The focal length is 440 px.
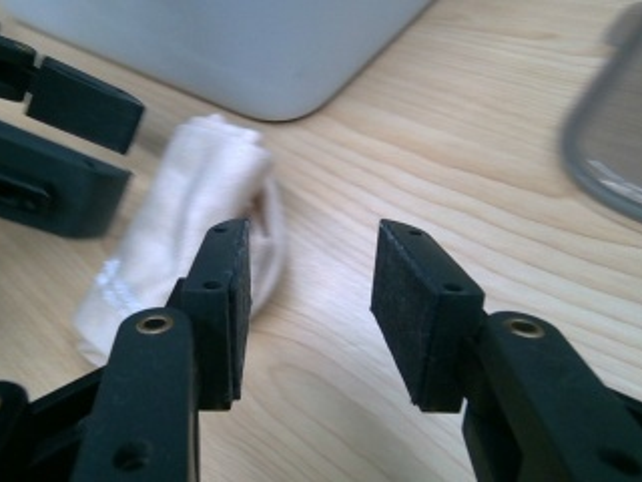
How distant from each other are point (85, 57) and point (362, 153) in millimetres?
201

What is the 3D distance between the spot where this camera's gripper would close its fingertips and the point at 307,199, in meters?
0.075

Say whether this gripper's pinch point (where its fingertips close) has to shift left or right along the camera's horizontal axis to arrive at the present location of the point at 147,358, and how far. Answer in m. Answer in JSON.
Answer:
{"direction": "left", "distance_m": 0.021}

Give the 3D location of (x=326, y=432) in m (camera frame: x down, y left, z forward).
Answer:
(0.057, -0.001, 0.130)

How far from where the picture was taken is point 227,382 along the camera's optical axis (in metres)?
0.073

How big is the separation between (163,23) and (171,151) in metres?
0.088

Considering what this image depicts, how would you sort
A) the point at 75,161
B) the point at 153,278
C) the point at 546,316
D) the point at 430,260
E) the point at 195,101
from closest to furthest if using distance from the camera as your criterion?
the point at 430,260
the point at 75,161
the point at 153,278
the point at 546,316
the point at 195,101

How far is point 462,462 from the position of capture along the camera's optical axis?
0.124m

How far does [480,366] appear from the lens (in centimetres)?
6.9

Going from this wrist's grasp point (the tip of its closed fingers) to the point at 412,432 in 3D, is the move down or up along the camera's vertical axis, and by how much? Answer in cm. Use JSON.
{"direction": "down", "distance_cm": 4.9}

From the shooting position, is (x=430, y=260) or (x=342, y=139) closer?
(x=430, y=260)

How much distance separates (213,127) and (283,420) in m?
0.094

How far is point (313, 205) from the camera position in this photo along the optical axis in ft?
0.595

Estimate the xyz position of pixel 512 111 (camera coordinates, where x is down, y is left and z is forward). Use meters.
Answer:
(-0.059, -0.086, 0.206)

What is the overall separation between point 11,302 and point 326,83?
165 mm

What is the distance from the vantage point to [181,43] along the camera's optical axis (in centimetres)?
19.6

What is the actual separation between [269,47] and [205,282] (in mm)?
134

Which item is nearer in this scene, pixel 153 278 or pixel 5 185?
pixel 5 185

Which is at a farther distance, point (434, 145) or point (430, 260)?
point (434, 145)

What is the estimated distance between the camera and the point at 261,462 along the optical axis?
0.126m

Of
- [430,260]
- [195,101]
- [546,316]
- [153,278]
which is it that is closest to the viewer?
[430,260]

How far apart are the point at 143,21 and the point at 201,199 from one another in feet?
0.436

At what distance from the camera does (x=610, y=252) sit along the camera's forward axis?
160 mm

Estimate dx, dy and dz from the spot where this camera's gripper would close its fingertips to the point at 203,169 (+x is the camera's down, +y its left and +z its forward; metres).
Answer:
(-0.028, 0.033, 0.015)

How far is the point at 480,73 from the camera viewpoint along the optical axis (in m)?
0.224

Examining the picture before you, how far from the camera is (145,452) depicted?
4.6cm

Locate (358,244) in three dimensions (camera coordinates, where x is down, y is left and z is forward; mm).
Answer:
(1, -14, 169)
